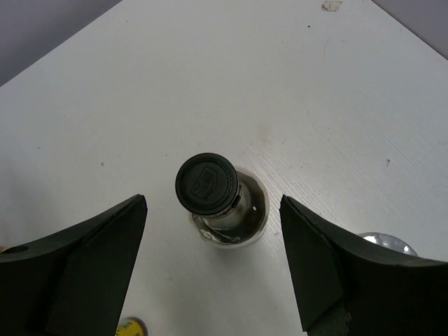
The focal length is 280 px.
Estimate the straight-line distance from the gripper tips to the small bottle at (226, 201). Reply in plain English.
About 2.2 centimetres.
